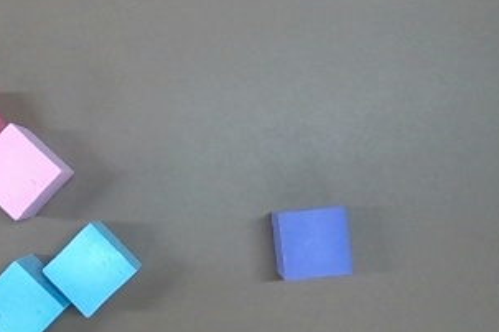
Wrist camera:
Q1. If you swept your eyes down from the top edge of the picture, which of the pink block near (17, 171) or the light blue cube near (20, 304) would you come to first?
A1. The pink block

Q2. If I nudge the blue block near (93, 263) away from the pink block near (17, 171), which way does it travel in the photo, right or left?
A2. Right

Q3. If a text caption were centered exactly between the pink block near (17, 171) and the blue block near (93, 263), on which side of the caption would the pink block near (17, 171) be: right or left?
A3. Left

